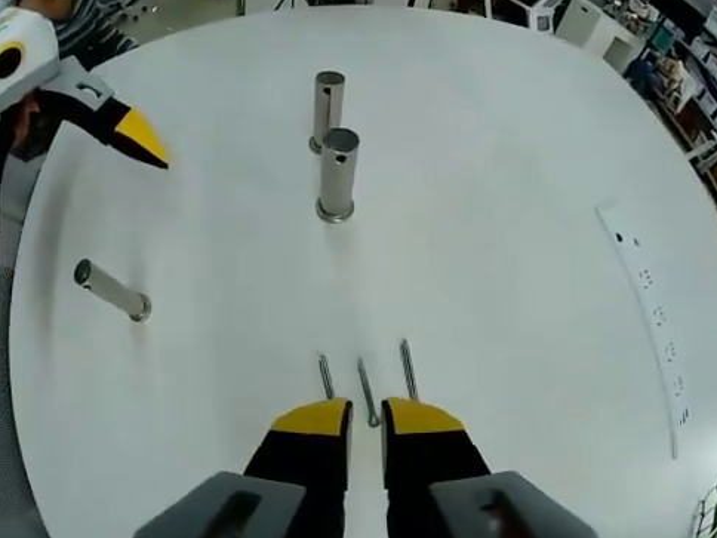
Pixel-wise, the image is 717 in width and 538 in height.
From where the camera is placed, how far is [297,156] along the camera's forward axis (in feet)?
0.723

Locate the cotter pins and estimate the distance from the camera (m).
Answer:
[366, 390], 0.161 m

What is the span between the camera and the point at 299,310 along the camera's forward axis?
0.575 feet

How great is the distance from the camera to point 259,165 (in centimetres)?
21.4

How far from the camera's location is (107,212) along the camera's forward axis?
0.185 metres

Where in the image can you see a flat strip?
(649, 307)

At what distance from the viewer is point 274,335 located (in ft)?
0.550

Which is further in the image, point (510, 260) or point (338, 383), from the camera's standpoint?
point (510, 260)

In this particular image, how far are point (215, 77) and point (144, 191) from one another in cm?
15.3

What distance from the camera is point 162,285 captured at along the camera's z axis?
17.0cm

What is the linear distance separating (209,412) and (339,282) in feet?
0.354

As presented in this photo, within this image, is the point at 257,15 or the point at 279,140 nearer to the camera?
the point at 279,140

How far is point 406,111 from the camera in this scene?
255 millimetres

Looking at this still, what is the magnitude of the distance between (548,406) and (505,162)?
0.201 m

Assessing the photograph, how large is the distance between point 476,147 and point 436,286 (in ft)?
0.463

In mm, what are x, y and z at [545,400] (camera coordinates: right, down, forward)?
(122, 87, 165)

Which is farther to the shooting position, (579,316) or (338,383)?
(579,316)

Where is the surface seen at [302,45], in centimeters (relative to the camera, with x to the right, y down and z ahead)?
(-6.3, -25.9, 29.2)

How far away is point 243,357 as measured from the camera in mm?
161
